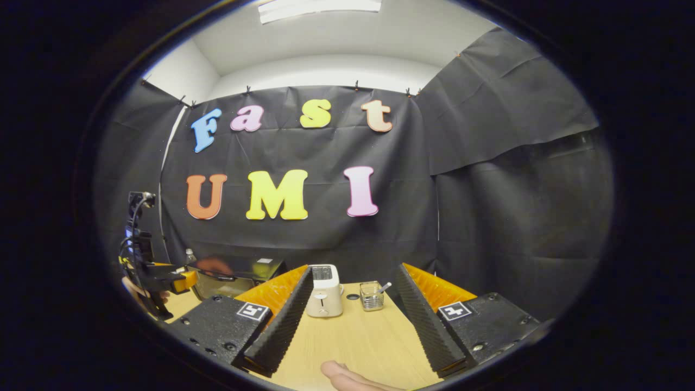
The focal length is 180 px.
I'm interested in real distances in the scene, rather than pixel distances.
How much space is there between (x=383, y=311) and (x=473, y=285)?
1.585 feet

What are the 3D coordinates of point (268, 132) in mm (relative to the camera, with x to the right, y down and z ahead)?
(-514, -482, 943)

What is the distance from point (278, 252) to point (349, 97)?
1.276m

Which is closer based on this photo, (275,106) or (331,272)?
(331,272)

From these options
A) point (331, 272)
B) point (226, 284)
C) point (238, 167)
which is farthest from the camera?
point (238, 167)

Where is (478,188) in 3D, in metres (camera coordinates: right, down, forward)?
(0.604, -0.061, 0.647)

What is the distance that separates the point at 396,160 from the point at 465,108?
56.5 centimetres

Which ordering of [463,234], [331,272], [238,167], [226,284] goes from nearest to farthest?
[226,284], [331,272], [463,234], [238,167]

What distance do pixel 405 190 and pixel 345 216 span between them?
40.3 centimetres

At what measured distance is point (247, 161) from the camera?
90.8 cm

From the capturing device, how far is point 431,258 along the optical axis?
0.954 metres

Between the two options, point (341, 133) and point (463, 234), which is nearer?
point (463, 234)

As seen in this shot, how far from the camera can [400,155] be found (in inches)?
40.76

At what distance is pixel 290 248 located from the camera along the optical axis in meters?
0.892

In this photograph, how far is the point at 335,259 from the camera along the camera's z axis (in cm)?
91.7

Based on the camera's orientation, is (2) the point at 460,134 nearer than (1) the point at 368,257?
Yes

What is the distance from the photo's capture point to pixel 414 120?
3.540 feet

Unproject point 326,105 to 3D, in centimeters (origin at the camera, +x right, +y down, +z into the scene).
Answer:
(-16.3, -74.9, 104.0)

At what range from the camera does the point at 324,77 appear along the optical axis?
1.078 metres

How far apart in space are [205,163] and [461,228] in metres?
1.622

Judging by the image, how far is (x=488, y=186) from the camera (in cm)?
58.5

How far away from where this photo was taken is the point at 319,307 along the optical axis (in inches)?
18.82

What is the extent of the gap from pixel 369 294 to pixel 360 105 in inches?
50.38
